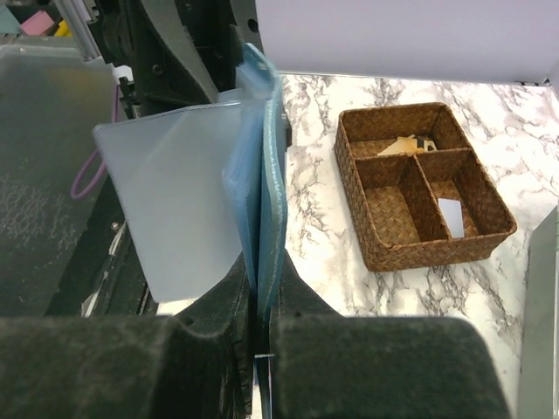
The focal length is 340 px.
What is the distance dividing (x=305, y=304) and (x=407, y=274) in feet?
1.467

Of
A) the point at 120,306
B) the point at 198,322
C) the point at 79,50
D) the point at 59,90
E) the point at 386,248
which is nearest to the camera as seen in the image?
the point at 198,322

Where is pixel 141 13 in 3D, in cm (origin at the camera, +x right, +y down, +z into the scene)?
(-7.8, -11.0, 18.8)

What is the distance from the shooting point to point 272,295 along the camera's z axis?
0.309 ft

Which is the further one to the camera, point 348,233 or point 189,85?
point 348,233

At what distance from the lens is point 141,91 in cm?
20.9

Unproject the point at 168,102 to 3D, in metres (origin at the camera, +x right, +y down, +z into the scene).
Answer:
(-0.071, -0.068, 0.213)

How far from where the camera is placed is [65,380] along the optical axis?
0.030 metres

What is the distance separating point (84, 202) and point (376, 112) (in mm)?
513

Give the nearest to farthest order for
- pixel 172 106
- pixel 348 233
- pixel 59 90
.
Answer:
pixel 172 106, pixel 348 233, pixel 59 90

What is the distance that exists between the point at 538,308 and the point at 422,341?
488 millimetres

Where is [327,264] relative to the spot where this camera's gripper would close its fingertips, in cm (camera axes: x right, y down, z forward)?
(7.3, 5.7, 35.3)

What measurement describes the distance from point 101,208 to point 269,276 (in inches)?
21.65

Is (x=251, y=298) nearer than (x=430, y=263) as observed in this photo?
Yes

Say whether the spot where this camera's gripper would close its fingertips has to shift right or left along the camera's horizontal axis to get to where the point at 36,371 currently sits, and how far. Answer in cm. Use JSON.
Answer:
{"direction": "left", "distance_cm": 1.7}

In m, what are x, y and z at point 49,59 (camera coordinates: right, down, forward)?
(-0.544, -0.356, 0.790)

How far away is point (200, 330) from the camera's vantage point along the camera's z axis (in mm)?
67

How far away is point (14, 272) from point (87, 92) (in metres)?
0.412

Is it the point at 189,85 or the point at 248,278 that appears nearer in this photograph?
the point at 248,278

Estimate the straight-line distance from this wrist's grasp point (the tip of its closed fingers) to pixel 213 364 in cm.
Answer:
9.5

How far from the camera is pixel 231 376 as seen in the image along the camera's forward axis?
7.2 cm

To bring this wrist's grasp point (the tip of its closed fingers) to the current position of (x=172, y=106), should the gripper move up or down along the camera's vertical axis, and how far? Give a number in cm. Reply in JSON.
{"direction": "up", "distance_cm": 8.7}

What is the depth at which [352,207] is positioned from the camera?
53.3cm

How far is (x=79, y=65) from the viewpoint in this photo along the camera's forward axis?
0.776 meters

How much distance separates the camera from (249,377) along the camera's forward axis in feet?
0.324

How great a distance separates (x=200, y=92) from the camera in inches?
7.35

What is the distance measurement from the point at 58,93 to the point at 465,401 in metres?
0.893
